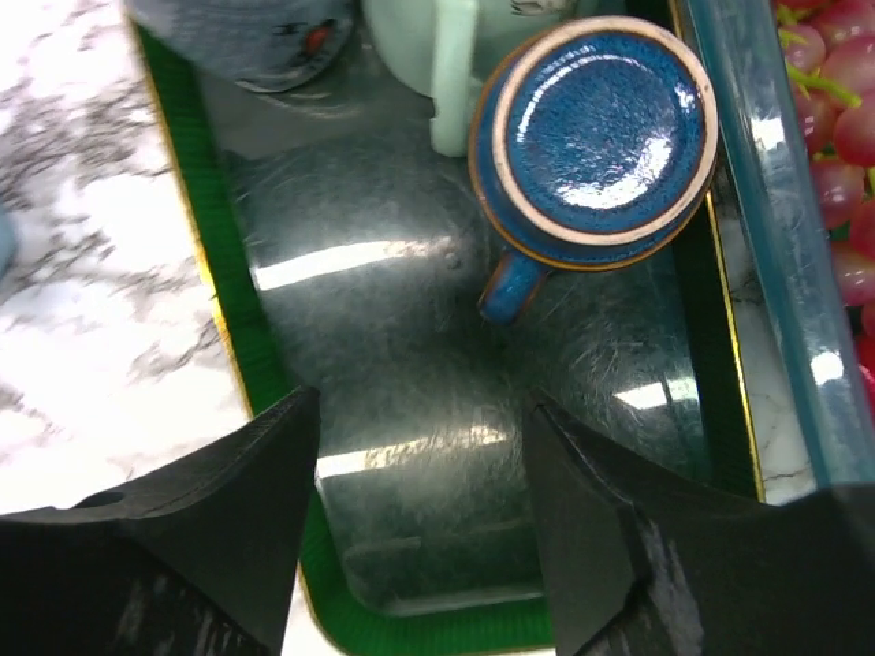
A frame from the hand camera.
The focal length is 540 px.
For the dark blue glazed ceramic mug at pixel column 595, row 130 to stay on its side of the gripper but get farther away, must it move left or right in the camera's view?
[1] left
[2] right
2
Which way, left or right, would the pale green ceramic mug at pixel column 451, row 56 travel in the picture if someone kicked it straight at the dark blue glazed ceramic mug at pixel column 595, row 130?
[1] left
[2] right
2
